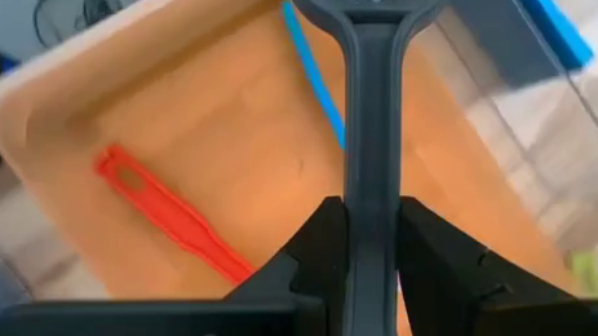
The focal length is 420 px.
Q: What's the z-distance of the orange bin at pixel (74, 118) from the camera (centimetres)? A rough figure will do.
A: About 23 centimetres
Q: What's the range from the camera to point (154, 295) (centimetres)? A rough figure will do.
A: About 25 centimetres
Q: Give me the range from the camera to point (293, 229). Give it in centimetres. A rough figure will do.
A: About 26 centimetres
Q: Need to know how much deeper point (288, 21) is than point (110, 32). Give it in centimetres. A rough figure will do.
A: About 6 centimetres
